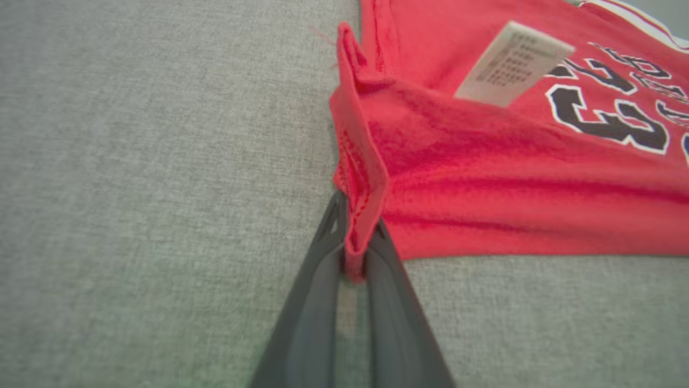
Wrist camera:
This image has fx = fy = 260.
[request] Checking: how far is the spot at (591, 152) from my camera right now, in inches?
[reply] about 4.8 inches
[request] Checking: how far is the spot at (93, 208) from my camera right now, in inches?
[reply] about 3.5 inches
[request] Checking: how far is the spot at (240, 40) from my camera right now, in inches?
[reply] about 5.5 inches
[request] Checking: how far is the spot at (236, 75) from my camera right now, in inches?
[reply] about 4.9 inches
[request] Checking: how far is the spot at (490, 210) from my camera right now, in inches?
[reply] about 4.1 inches
